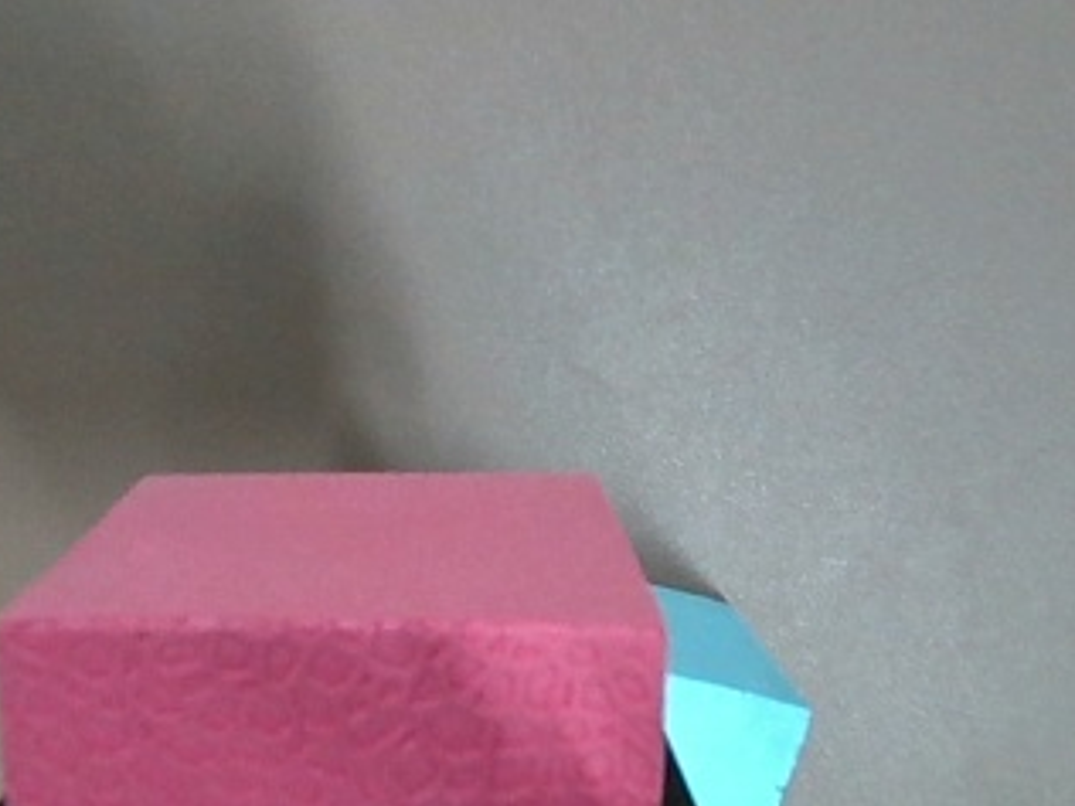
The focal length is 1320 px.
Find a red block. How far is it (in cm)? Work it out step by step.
Pixel: (338, 743)
Opposite edges: (8, 780), (661, 780)
Apparent span = 661 - 8 = 653 px
Physical span ≈ 5.7 cm
Distance from the camera = focal length × physical span / apparent span = 1320 × 5.7 / 653 = 11.5 cm
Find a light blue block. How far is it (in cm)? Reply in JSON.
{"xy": [736, 719], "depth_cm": 22.0}
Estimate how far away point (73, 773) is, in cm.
11.4
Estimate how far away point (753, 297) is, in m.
0.276
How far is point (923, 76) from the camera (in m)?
0.274
